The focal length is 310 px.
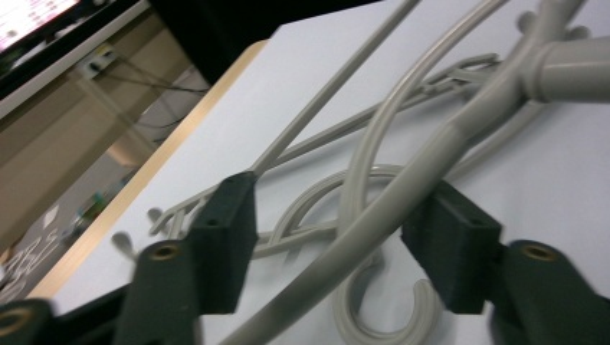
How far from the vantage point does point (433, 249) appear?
81 mm

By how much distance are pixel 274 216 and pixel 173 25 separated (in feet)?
4.196

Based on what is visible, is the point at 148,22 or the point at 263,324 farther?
the point at 148,22

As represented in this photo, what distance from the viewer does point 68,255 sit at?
422 mm

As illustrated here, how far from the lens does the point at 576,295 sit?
56 mm

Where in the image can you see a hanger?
[402, 209]

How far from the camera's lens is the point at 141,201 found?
393mm

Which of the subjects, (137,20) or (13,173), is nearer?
(13,173)

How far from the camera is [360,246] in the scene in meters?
0.082

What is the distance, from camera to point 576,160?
205mm

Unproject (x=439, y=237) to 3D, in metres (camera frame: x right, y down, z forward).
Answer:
(0.034, 0.016, 0.078)

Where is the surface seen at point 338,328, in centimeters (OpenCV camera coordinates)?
(2.1, 9.6, 19.2)

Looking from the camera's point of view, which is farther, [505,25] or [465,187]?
[505,25]

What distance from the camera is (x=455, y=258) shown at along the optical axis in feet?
0.234

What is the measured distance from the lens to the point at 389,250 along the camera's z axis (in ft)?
0.713

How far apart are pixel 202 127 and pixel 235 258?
0.416 metres

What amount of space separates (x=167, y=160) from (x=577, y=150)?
1.556 feet

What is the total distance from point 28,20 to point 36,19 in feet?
0.123
